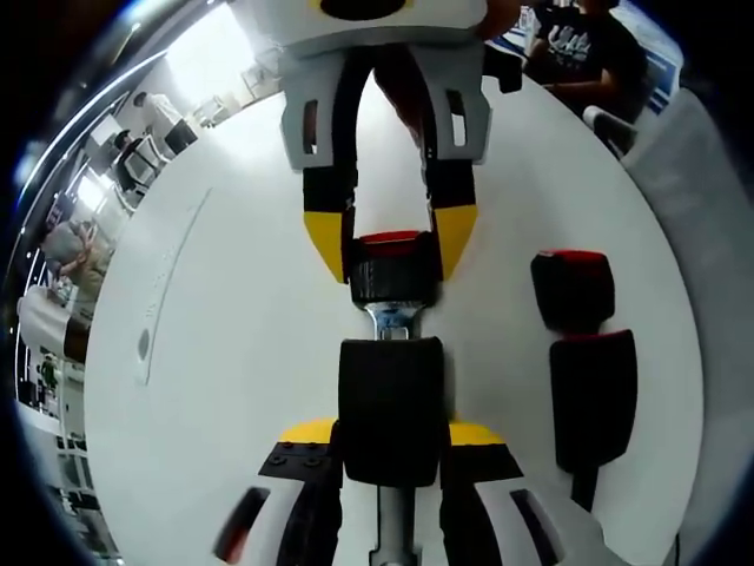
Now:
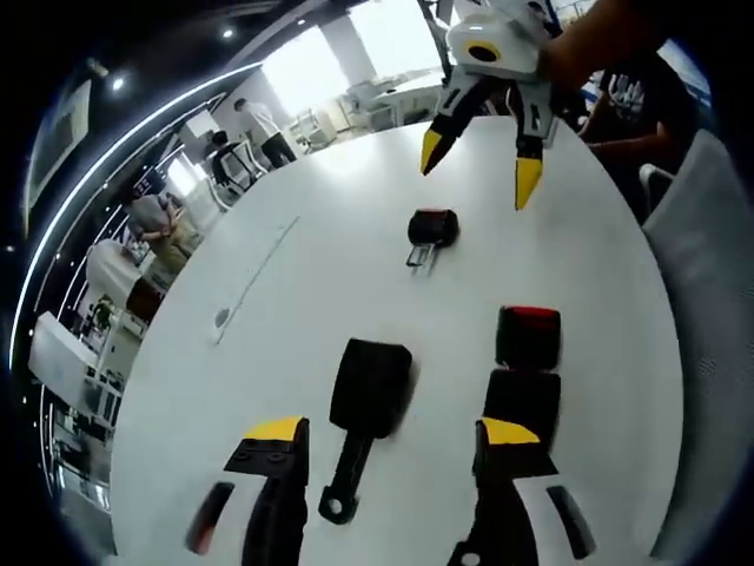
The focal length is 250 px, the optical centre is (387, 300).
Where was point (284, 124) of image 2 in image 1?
[187, 111]
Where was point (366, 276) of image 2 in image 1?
hidden
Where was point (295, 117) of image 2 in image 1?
[197, 102]
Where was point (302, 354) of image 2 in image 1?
[256, 381]
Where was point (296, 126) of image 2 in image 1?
[199, 110]
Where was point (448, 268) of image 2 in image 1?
hidden
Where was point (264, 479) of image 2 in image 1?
on the gripper
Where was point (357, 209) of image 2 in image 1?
[283, 163]
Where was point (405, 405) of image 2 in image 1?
[443, 422]
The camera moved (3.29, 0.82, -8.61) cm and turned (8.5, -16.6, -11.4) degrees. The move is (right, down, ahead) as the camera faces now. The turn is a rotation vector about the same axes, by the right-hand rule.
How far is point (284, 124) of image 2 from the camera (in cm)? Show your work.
In image 1: (187, 111)
Lens distortion: too large to triangulate
Depth ≈ 299.1 cm
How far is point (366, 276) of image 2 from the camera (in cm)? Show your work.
In image 1: hidden, so can't triangulate
Depth ≈ 28.1 cm
